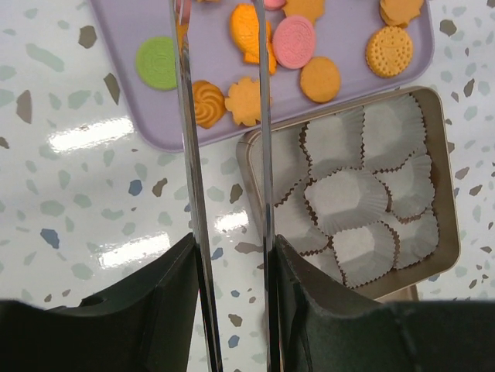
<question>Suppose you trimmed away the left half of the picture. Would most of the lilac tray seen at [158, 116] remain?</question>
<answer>No</answer>
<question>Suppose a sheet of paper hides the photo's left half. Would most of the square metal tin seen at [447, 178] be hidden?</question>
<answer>No</answer>
